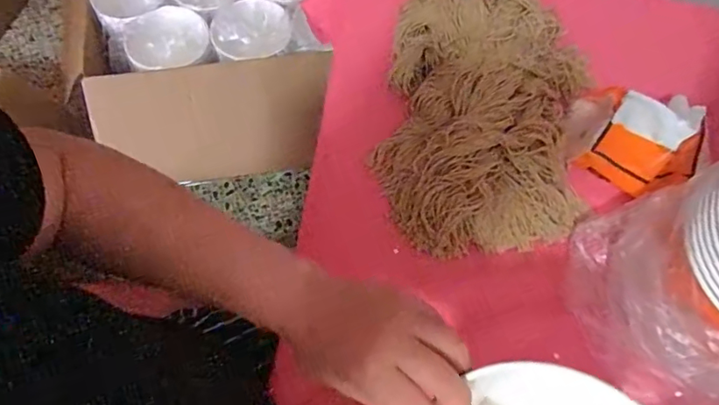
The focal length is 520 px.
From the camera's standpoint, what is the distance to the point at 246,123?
102.0 cm

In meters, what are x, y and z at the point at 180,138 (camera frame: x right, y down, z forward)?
(-0.357, -0.128, 1.018)

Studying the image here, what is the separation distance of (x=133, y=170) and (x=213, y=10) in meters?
0.764

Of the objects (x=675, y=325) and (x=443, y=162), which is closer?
(x=675, y=325)

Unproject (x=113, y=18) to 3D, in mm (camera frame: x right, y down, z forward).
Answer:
(-482, -360, 978)

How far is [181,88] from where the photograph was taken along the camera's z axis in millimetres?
986

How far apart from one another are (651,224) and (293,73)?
692 millimetres

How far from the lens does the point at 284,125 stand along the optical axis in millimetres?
1031

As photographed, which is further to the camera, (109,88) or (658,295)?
(109,88)

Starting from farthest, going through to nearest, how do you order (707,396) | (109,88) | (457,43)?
(109,88) → (457,43) → (707,396)

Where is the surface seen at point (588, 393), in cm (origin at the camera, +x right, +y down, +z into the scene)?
(17.2, 14.3, 41.3)

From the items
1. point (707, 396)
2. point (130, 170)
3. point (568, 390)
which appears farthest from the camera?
point (707, 396)

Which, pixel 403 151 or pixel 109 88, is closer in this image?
pixel 403 151

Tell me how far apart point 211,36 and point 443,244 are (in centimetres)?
70.7

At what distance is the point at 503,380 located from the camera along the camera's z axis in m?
0.440

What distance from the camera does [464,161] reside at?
524 millimetres

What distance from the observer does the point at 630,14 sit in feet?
2.279

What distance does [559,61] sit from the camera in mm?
604

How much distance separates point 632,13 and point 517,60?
0.265 metres

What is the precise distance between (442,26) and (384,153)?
0.157 meters

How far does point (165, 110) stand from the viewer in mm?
998

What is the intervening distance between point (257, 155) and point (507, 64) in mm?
610

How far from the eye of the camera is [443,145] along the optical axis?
539 mm
